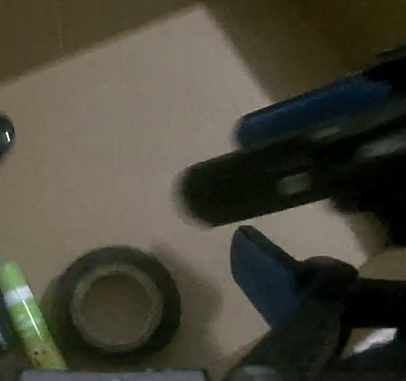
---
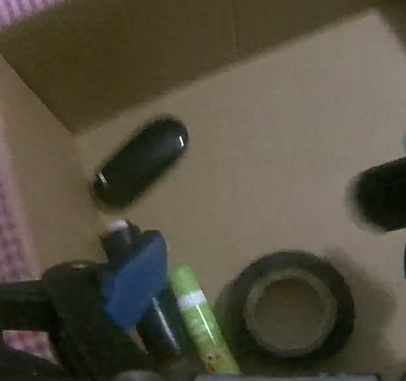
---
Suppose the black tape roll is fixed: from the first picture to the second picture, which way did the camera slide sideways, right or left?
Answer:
Left.
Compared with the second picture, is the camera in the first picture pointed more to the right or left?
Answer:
Right.
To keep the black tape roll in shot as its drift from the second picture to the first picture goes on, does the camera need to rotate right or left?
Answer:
Left.
